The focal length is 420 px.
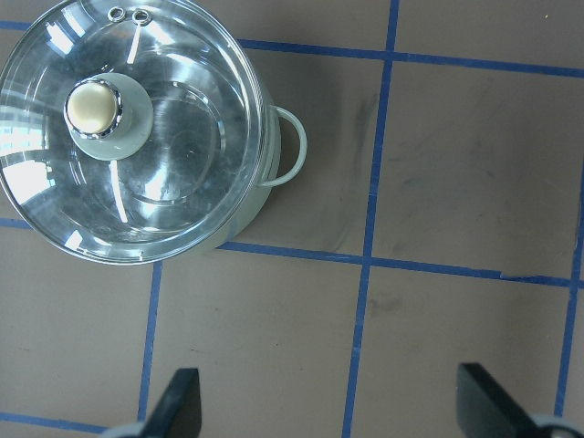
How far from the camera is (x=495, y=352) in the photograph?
1.575 ft

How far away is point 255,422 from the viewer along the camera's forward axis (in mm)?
495

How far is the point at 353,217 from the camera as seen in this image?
0.487 metres

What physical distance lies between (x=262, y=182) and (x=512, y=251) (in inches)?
11.90

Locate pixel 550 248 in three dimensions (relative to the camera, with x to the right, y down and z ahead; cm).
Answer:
(28.7, 3.7, 47.6)

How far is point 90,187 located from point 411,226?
344 millimetres

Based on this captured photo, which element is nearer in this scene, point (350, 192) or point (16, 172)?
point (16, 172)

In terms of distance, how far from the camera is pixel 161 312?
50.0cm

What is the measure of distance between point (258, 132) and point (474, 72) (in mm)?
277

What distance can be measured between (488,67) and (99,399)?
0.599 meters

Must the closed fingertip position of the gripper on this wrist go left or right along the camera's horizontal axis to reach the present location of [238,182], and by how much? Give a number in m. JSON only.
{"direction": "left", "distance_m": 0.062}

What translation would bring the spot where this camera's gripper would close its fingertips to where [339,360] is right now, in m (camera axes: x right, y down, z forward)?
(0.038, 0.108, 0.329)

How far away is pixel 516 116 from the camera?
477 mm

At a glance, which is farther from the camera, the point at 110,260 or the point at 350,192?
the point at 350,192

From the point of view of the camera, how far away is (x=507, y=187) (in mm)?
478

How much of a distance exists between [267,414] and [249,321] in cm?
11.1

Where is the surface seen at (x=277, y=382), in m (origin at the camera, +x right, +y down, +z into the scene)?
(-0.023, 0.195, 0.493)

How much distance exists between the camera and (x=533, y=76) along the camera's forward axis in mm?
476

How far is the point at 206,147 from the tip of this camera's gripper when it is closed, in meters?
0.303

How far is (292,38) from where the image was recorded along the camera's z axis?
0.489 metres

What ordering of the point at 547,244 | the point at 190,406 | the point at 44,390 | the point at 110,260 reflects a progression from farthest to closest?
the point at 44,390 > the point at 547,244 > the point at 110,260 > the point at 190,406

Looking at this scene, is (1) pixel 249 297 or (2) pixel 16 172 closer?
(2) pixel 16 172

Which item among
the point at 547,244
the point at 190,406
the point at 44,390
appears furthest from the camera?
the point at 44,390

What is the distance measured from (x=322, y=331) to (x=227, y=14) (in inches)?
15.24

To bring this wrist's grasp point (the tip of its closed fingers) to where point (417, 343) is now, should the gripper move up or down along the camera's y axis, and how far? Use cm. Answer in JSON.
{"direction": "down", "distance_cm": 8.6}

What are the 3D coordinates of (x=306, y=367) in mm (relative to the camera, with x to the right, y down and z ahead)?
(10, 176, 491)

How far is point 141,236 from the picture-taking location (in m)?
0.400
